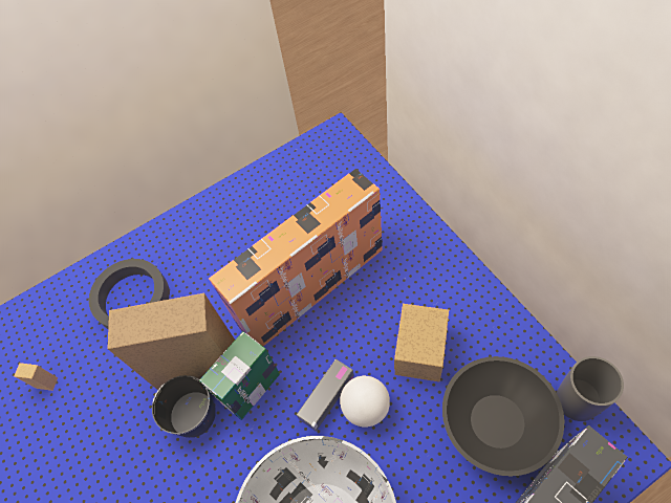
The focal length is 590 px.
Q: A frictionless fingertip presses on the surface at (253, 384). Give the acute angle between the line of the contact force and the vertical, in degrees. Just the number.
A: 90
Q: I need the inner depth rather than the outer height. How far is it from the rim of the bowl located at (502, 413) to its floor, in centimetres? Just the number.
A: 3.6
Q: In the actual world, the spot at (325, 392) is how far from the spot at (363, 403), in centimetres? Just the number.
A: 5.9
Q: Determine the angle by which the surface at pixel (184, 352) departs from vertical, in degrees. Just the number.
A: 0
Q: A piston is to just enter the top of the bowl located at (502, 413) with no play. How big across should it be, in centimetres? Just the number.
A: 12.0
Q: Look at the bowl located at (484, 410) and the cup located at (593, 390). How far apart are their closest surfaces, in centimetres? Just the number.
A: 0.7
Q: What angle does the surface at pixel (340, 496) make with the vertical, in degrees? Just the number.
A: 89
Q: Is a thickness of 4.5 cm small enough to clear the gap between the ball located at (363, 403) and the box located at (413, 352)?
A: no
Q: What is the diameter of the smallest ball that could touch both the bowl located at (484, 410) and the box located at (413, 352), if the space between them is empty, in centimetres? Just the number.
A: 1.3
